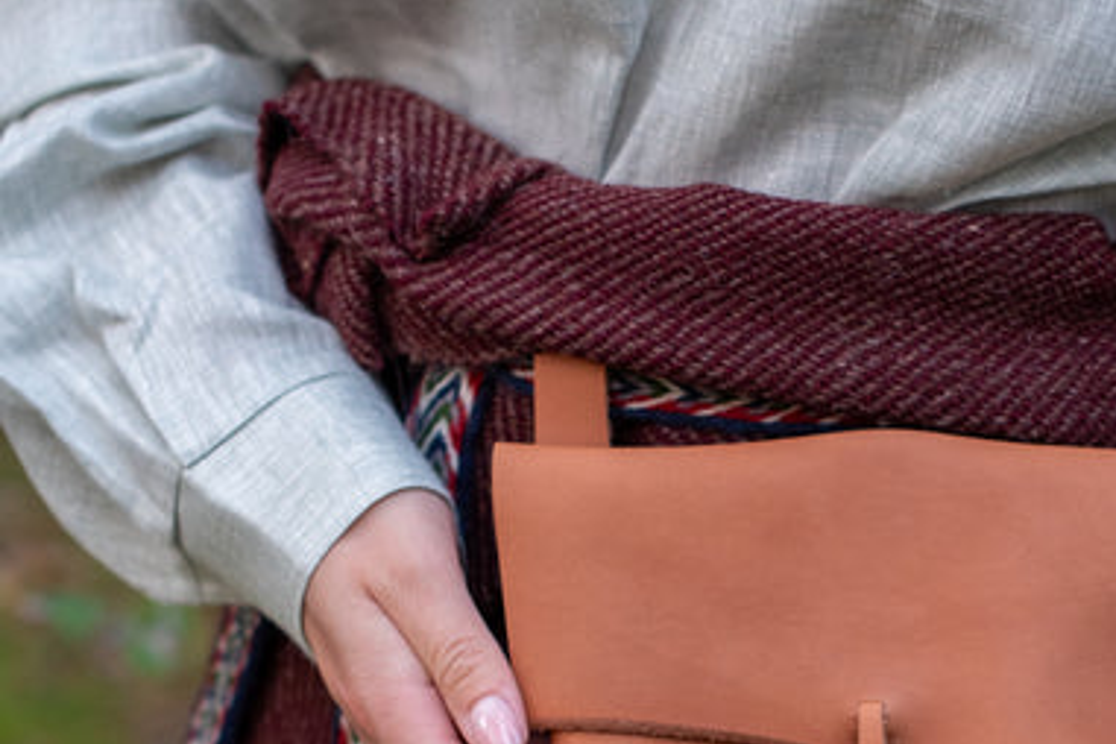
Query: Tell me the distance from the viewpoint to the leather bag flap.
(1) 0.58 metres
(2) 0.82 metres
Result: 2
